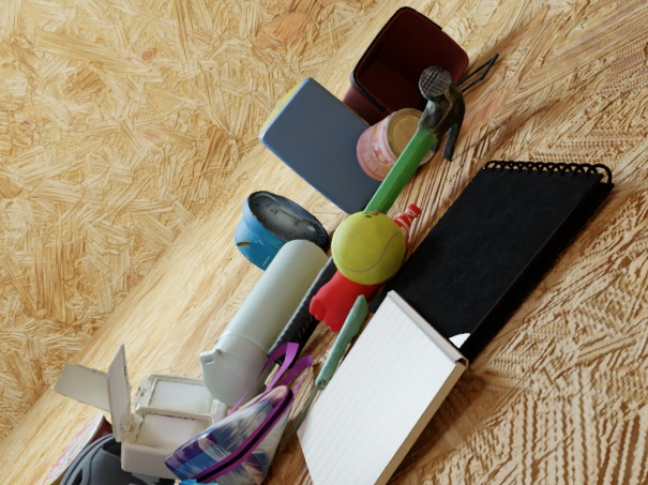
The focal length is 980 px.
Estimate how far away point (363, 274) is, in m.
0.907
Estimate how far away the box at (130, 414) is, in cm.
98.9
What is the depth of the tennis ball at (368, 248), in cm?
87.4
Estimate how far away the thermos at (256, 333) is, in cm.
104.6
